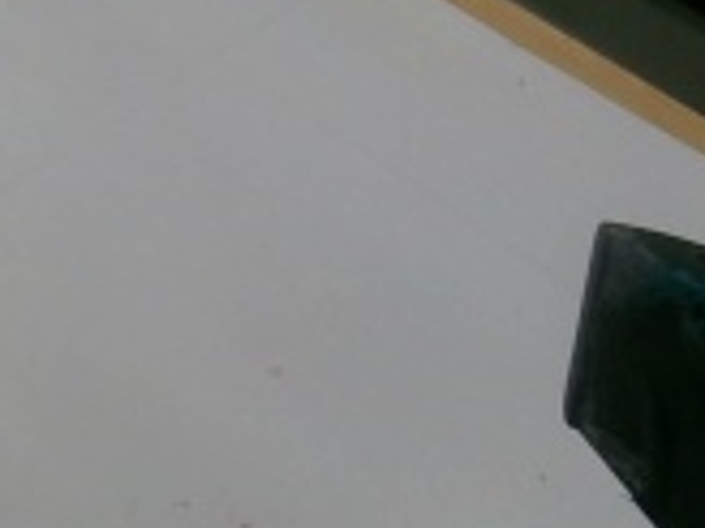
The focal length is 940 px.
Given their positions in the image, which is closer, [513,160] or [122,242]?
[122,242]

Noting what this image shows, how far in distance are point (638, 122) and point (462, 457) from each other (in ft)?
0.798

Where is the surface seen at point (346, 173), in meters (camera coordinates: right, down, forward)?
(-0.003, -0.029, 0.308)

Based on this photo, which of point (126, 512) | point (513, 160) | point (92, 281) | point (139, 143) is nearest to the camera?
point (126, 512)

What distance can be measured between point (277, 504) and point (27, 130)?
0.125 metres

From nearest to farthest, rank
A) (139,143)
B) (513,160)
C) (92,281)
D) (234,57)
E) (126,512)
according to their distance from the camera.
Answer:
1. (126,512)
2. (92,281)
3. (139,143)
4. (234,57)
5. (513,160)

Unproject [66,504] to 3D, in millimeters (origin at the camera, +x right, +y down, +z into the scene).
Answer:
(-57, 48, 180)

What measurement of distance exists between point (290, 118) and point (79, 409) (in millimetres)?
149

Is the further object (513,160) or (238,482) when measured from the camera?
(513,160)

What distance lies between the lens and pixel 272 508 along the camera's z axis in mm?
204

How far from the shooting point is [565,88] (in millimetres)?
431

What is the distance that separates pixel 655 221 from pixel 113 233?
0.732ft

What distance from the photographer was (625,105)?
44.7 centimetres

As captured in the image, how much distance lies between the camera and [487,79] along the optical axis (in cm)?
40.2

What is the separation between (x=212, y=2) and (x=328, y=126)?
0.240 ft

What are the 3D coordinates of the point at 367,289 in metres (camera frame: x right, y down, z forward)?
(0.003, 0.007, 0.272)

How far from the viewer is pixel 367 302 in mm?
268

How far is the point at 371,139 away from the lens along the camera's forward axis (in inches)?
13.00

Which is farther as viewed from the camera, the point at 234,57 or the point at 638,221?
the point at 638,221

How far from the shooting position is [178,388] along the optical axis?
214 mm

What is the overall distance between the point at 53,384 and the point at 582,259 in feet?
0.652

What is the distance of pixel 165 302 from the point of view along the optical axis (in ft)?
0.758

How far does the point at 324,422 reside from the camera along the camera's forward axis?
22.9cm
